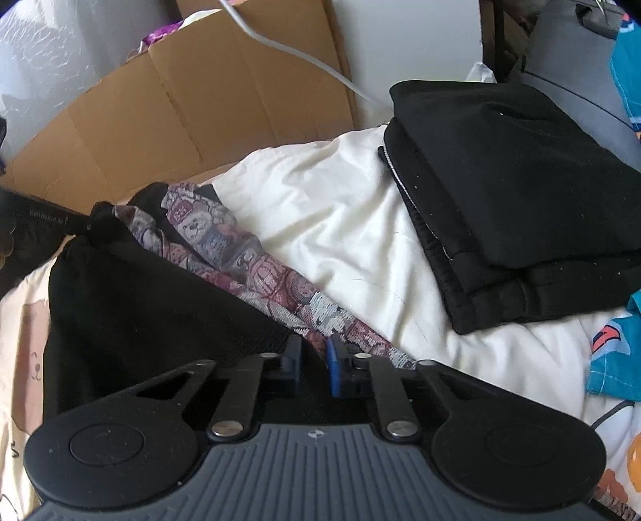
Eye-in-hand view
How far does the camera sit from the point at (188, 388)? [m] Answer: 0.073 metres
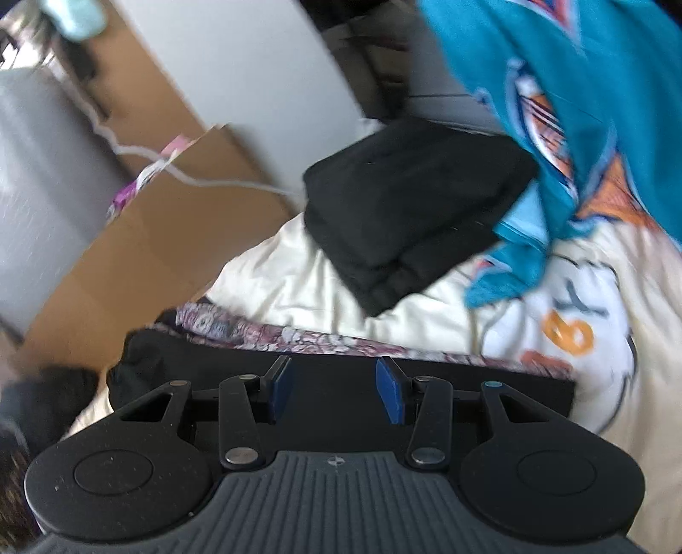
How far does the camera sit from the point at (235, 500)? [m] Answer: 0.046 metres
